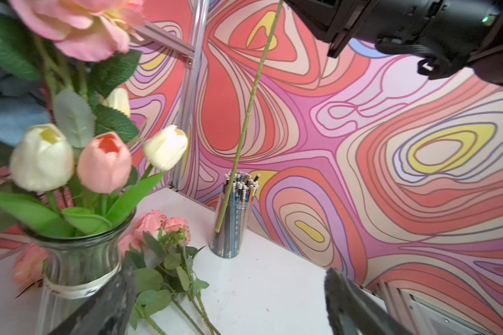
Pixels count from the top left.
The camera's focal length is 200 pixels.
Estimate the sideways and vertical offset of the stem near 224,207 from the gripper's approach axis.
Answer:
0.5 cm left; 19.4 cm down.
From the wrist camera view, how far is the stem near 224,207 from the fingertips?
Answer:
35.7 cm.
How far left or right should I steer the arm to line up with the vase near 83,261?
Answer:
14.3 cm left.
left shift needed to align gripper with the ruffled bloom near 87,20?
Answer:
Yes.
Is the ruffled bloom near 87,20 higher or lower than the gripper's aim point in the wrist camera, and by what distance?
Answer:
10.6 cm up.
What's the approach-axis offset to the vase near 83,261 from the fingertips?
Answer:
7.5 cm.
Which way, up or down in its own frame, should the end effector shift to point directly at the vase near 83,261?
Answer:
Down.
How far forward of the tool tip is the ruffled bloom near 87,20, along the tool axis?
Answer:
7.1 cm.
